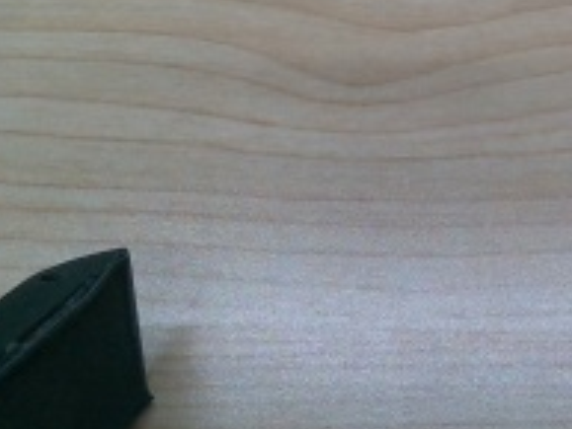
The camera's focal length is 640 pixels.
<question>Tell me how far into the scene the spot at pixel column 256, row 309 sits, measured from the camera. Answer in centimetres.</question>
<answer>10.6 cm</answer>
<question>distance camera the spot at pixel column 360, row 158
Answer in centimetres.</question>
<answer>11.7 cm</answer>
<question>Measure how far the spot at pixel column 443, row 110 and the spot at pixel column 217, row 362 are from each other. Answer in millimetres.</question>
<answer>61 mm</answer>
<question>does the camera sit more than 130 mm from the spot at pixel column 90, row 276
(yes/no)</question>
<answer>No</answer>
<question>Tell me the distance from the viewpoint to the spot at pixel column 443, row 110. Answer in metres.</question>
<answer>0.120 m</answer>
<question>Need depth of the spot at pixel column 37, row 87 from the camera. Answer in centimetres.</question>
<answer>13.5 cm</answer>
